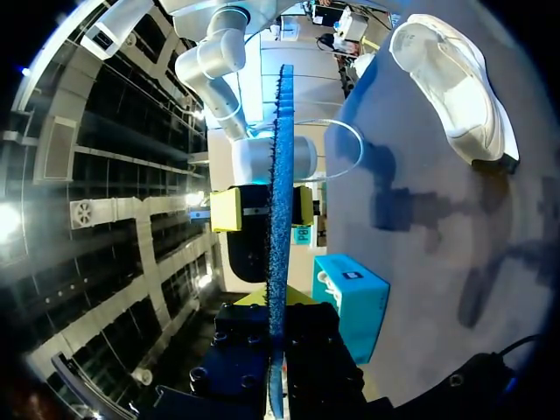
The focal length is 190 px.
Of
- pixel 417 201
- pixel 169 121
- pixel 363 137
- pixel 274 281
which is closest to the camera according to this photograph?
pixel 274 281

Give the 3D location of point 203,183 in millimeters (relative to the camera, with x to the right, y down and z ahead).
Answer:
(-3011, -1241, 6940)

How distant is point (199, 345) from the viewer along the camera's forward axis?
5.155 m

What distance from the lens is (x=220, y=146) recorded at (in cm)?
209.2

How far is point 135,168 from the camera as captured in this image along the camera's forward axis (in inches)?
158.42

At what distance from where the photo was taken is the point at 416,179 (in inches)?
11.88

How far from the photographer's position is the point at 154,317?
4.244 meters

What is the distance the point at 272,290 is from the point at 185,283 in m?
7.604

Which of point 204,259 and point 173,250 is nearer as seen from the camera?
point 173,250

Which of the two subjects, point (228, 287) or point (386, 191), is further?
point (228, 287)

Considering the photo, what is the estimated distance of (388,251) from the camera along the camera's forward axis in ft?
1.354

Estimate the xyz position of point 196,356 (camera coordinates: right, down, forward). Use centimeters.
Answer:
(-287.8, 499.4, 458.2)

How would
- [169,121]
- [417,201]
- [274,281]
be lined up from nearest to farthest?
[274,281] < [417,201] < [169,121]

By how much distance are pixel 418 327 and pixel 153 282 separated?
6.365 m

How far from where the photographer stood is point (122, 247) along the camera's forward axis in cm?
364.2

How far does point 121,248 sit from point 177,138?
4.186 meters

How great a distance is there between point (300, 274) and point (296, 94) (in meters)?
2.501

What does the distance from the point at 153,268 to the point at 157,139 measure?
4.078m

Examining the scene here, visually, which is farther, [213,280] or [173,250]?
[213,280]

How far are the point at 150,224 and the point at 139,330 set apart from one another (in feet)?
11.051

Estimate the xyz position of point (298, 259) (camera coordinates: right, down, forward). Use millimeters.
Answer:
(286, 637, 2547)

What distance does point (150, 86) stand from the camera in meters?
3.703

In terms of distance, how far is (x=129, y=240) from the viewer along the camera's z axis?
3939mm
